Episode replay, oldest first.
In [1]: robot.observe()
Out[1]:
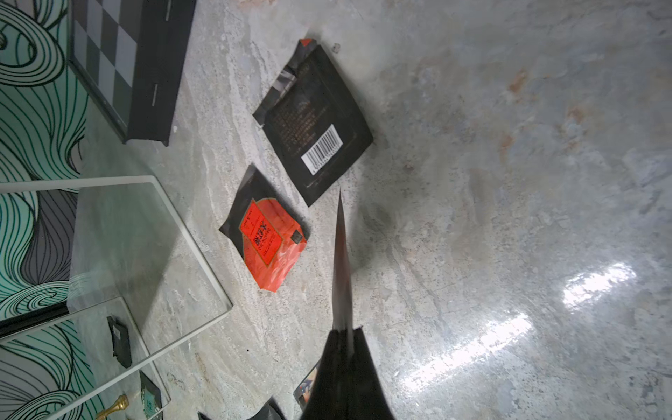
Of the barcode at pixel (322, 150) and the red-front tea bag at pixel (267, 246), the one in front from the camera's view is the barcode.
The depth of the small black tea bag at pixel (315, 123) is 0.169 m.
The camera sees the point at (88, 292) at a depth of 0.516 m.
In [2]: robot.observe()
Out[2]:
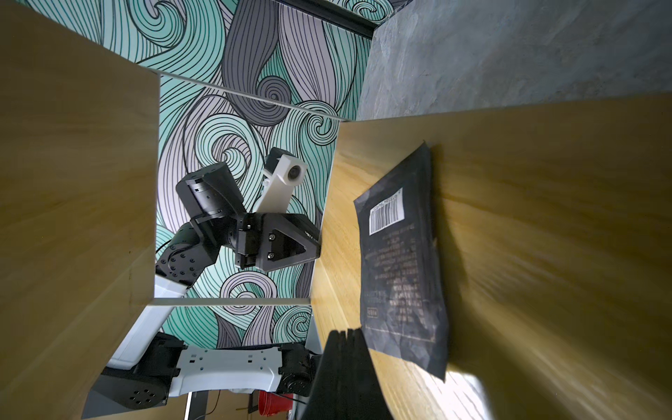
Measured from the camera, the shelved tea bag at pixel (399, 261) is 0.125 m away.
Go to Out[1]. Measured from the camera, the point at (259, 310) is 0.237 m away.
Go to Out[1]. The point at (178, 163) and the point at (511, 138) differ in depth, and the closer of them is the point at (511, 138).
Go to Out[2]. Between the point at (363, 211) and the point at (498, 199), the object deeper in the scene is the point at (363, 211).
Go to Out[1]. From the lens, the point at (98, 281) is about 0.476 m away.
